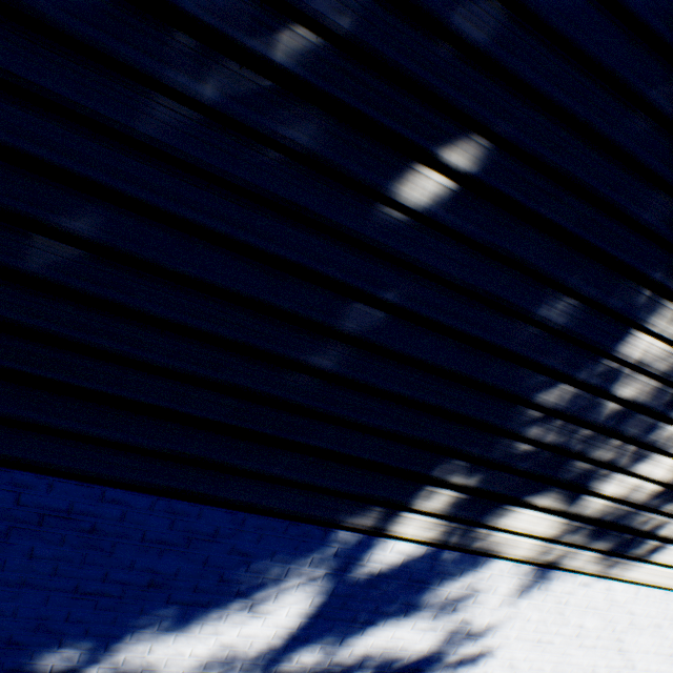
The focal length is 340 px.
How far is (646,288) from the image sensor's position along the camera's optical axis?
1.44m

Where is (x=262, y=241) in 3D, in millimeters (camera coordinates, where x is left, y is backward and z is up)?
(245, -1111, 314)

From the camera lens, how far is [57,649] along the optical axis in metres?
1.46

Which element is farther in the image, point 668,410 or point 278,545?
point 668,410

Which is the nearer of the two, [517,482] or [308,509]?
[308,509]

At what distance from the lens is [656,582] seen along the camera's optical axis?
83.4 inches

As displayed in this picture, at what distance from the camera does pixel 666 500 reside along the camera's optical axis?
1.89 meters

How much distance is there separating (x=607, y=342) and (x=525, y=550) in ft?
3.88

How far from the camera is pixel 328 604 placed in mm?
1667

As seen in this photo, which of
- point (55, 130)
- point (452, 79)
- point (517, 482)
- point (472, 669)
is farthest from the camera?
point (472, 669)

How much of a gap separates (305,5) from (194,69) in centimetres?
36

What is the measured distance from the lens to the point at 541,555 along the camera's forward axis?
1844mm

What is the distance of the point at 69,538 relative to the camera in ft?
4.30

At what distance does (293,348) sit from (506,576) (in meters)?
1.78

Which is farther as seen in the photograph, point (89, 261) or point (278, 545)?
point (278, 545)

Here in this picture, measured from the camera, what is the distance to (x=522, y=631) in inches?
79.7

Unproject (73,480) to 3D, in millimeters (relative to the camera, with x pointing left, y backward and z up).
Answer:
(972, -1242, -530)

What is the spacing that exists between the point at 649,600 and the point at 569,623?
0.58m

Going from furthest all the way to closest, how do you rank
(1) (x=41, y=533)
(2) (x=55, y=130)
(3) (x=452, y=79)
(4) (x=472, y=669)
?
(4) (x=472, y=669)
(1) (x=41, y=533)
(3) (x=452, y=79)
(2) (x=55, y=130)

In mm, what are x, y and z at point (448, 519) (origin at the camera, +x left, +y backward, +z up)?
(-546, -1640, -894)

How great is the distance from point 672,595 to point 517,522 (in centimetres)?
154

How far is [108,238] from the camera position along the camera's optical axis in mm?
1030

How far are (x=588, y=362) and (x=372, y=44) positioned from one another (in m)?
1.50
